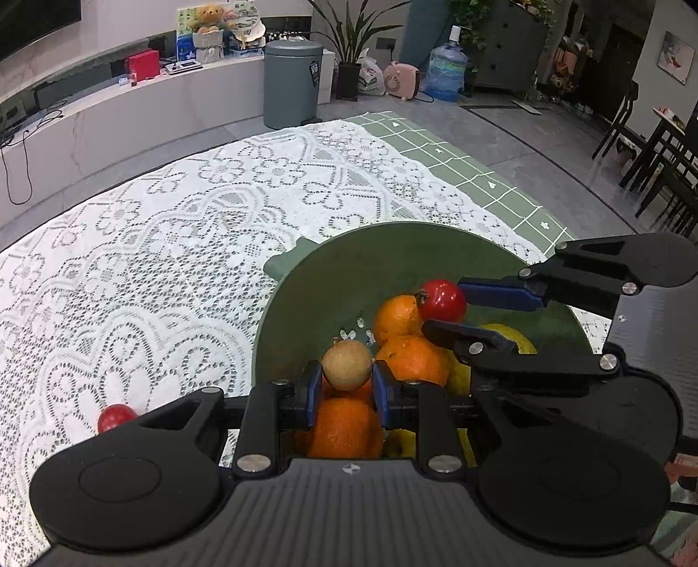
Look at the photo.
As far as I can tell, the grey bin near (292, 83) is 112 cm from the camera.
As far as I can tell, the surface at (203, 105) is 114 cm from the camera.
As far as I can tell, the surface at (445, 78) is 179 cm from the camera.
As far as I can tell, the surface at (259, 218) is 31 cm from the camera.
As far as I can tell, the surface at (214, 339) is 22 cm from the camera.
